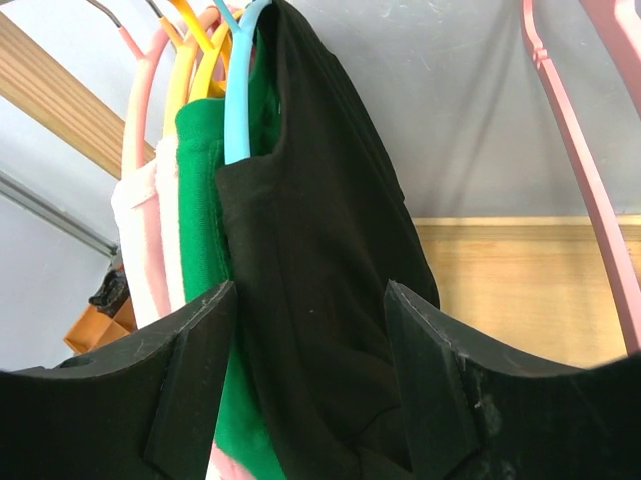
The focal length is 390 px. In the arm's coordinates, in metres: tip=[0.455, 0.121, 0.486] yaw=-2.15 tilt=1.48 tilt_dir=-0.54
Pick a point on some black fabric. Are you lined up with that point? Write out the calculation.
Black fabric: at (322, 232)
Going straight down, the gripper lands at: (432, 446)
Offset right in the picture ≈ -0.015 m
Offset up in the picture ≈ 0.074 m
Picture right, in the arm's axes = (cos(yaw), sin(yaw)) = (cos(-2.15), sin(-2.15)) = (-0.547, -0.837)
Picture up, in the arm's axes = (-sin(yaw), cos(yaw)) = (0.837, -0.547)
Move = offset right × picture right + offset up × picture up = -0.015 × (-0.547, -0.837) + 0.074 × (0.837, -0.547) = (0.070, -0.028) m
New position = tip + move = (0.455, 0.121) + (0.070, -0.028) = (0.525, 0.093) m
Length of the move = √(0.070² + (-0.028)²) = 0.075 m
Lined up (within 0.02 m)? 0.075 ≥ 0.02, so no
